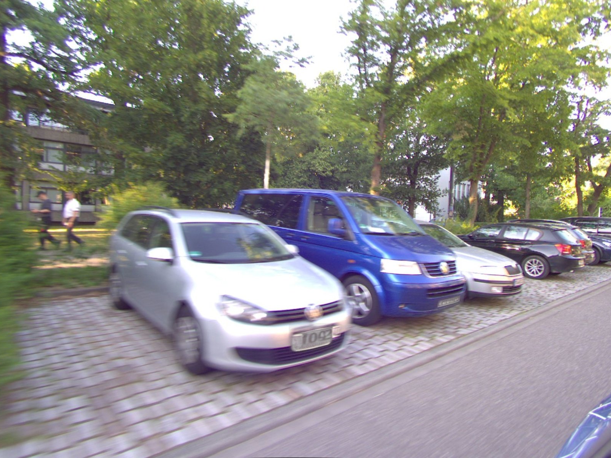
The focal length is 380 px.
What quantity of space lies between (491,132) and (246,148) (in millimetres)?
10597

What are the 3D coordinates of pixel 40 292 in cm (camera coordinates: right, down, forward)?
(-401, 93, 564)

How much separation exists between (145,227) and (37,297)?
2.26 m

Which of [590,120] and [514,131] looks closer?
[514,131]

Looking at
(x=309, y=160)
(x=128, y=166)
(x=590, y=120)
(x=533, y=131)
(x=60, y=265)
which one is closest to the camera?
(x=60, y=265)

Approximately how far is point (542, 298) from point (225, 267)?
22.3ft

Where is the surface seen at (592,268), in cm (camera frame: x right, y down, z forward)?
(925, 124, 1247)

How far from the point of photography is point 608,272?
11.7 metres

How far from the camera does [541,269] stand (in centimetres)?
1018

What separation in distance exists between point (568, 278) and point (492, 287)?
515cm

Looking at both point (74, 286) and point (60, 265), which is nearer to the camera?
point (74, 286)

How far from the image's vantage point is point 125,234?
5507 mm

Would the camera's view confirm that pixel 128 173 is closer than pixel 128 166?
Yes

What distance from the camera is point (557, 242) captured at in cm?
995

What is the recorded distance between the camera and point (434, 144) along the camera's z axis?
2219 centimetres

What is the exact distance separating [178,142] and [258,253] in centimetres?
1121

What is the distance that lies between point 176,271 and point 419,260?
120 inches

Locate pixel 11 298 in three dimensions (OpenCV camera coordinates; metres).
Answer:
(-3.87, 0.88, 4.89)

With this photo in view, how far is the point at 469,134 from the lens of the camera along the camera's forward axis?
16.5 m

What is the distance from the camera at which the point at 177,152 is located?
1452 centimetres

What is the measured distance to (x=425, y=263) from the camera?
508 cm

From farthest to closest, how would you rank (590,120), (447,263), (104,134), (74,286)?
1. (590,120)
2. (104,134)
3. (74,286)
4. (447,263)

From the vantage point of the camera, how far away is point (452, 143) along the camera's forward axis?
1856 cm
